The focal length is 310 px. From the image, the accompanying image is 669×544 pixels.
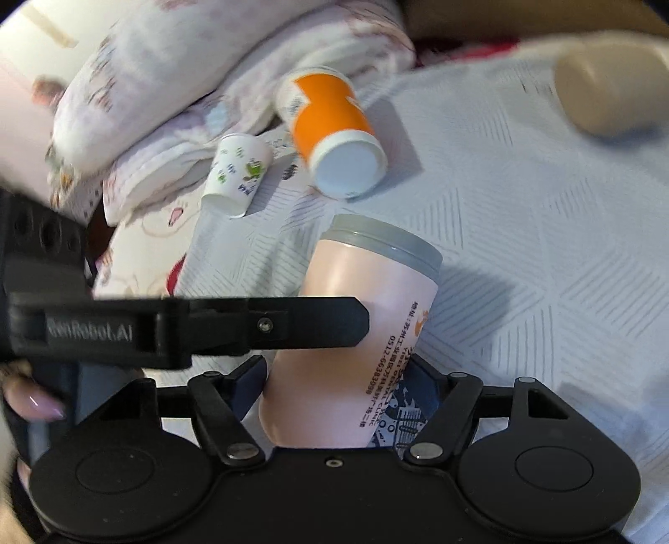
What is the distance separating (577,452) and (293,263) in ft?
0.75

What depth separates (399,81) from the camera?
0.29 m

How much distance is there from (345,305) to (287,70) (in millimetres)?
351

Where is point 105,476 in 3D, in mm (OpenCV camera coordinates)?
(-44, 36, 40)

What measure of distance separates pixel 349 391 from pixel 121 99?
0.50 metres

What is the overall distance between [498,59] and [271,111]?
295mm

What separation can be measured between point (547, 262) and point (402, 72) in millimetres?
291

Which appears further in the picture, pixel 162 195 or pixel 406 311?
pixel 162 195

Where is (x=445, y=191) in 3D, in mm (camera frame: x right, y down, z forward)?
(85, -75, 214)

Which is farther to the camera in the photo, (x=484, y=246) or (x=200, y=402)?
(x=484, y=246)

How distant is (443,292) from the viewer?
0.600 feet

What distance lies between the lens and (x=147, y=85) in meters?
0.31

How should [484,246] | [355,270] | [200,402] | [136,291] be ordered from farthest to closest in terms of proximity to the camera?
[136,291]
[484,246]
[355,270]
[200,402]

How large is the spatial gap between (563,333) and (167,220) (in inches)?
22.35

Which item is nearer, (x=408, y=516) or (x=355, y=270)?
(x=408, y=516)

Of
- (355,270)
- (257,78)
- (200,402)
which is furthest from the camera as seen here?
(257,78)

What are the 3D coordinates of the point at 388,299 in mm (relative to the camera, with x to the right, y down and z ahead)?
(20, 3, 112)

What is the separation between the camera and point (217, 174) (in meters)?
0.30

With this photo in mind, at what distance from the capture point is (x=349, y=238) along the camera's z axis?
0.376 ft

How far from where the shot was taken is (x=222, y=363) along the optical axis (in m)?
0.24

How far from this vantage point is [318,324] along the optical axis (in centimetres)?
9.6

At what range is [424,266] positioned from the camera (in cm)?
11.5

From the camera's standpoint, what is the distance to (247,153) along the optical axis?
0.31 meters
